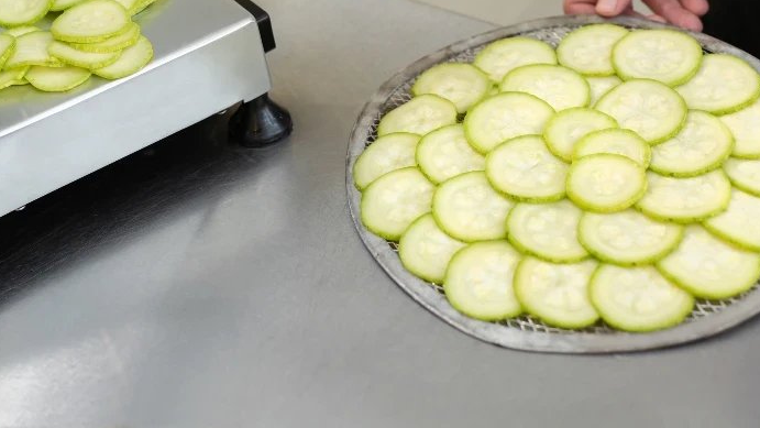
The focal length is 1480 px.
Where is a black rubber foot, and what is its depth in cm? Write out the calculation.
Pixel: (260, 123)
Opposite edges: (228, 130), (292, 117)
Size in pixels = sqrt((292 - 228)^2 + (130 - 117)^2) = 65 px
True size: about 4.7 cm
Distance = focal length * true size / size in pixels = 1480 * 4.7 / 65 = 107.0 cm
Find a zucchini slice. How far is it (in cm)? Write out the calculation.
Pixel: (711, 265)
Opposite edges: (664, 258), (759, 275)
Size in pixels = sqrt((759 - 664)^2 + (275 - 258)^2) = 97 px
True size: about 5.9 cm
Distance = focal length * true size / size in pixels = 1480 * 5.9 / 97 = 90.0 cm
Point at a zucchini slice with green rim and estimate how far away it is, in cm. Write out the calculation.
Pixel: (638, 298)
Opposite edges: (588, 286), (691, 310)
Size in pixels = sqrt((691 - 588)^2 + (310 - 286)^2) = 106 px
True size: about 6.4 cm
Distance = focal length * true size / size in pixels = 1480 * 6.4 / 106 = 89.4 cm
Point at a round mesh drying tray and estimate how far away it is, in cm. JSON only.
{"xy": [601, 332], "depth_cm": 89.1}
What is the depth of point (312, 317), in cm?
93.2
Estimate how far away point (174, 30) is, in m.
0.993
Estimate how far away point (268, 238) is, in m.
0.991
